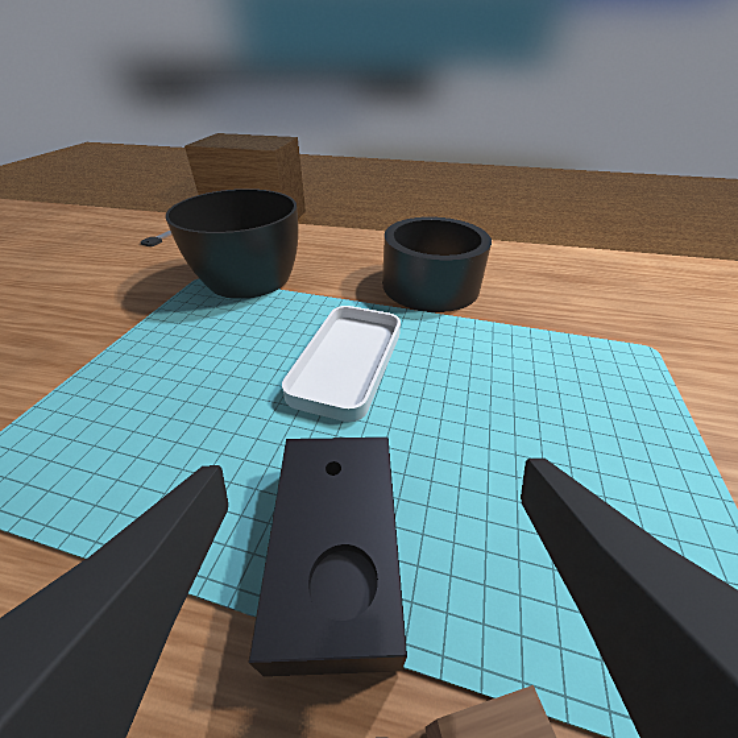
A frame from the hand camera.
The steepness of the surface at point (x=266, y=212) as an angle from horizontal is 84 degrees.
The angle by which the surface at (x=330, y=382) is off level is 0 degrees.
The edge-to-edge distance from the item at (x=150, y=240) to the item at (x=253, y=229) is 101 mm.
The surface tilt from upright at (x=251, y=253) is 6 degrees.
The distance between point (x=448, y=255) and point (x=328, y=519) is 292 mm.
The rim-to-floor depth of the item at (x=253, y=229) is 62 mm.
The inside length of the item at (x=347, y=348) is 100 mm.
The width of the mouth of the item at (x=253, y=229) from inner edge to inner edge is 101 mm.
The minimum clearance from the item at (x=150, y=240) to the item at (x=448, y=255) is 264 mm.
